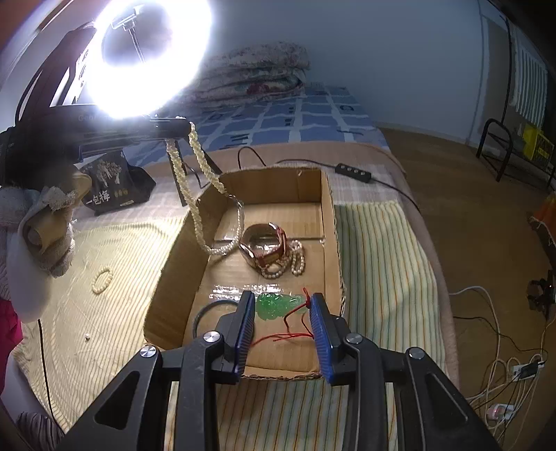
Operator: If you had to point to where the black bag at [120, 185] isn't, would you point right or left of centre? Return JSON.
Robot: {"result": "right"}
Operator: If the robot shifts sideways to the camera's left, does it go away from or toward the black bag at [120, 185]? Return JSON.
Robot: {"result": "toward"}
